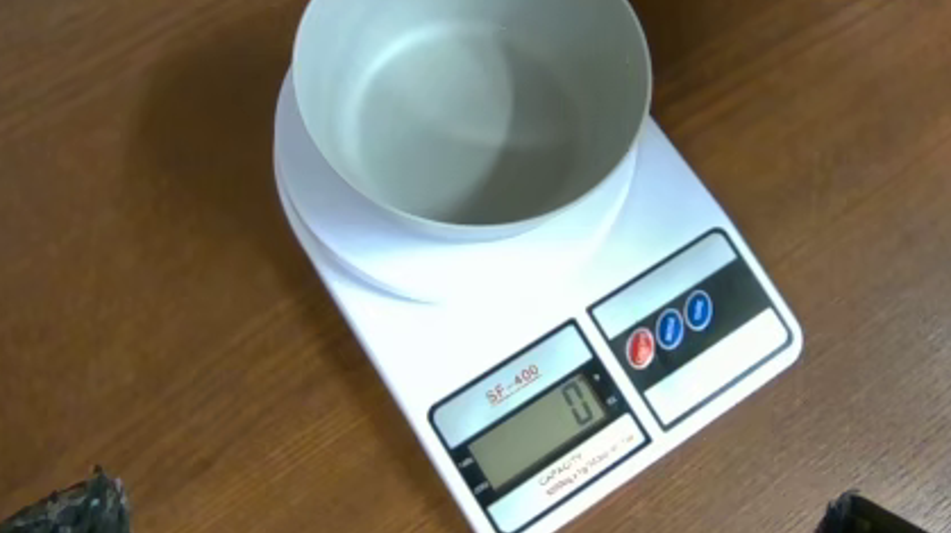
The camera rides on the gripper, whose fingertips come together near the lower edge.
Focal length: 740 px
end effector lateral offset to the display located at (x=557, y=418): Right by 2.8 centimeters
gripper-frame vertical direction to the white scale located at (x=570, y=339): Down
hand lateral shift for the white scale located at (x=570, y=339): Right by 3.4 centimeters
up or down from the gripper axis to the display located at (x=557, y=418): Down
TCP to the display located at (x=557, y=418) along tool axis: 15.4 centimeters
